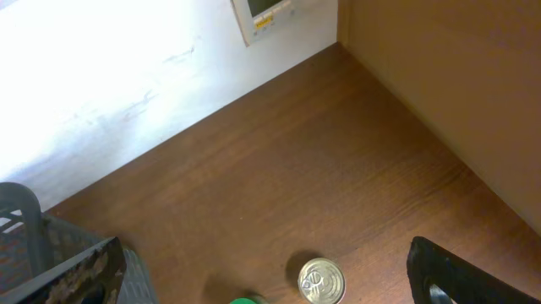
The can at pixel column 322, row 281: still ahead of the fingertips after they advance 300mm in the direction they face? nope
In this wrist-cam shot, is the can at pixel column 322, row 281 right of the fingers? yep
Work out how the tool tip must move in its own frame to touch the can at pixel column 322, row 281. right 86mm; down 305mm; forward 243mm
